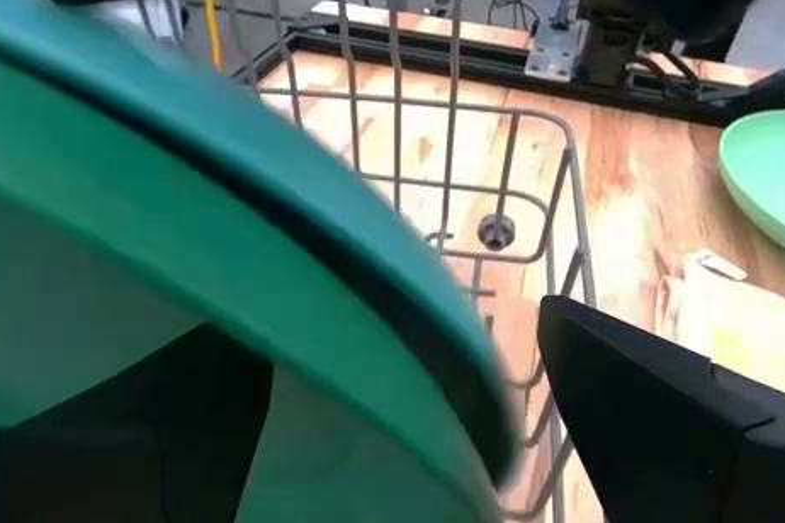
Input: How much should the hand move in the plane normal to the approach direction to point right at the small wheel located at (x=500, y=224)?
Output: Right: 8.8 centimeters, down: 8.4 centimeters.
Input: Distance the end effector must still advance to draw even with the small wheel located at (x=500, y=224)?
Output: Roughly 28.8 centimeters.
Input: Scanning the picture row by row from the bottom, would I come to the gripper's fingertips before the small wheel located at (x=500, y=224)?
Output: Yes.
